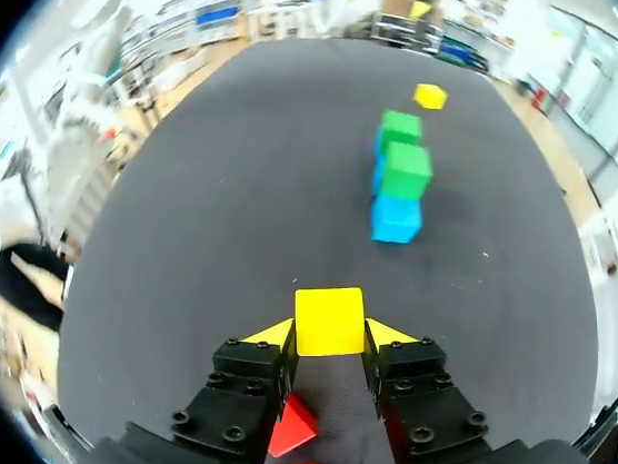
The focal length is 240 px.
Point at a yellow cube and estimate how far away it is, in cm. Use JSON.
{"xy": [327, 314], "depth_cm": 10.5}
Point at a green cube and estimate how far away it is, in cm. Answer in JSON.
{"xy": [409, 167], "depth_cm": 14.8}
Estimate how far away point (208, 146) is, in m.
0.231
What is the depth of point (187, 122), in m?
0.256
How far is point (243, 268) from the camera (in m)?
0.168
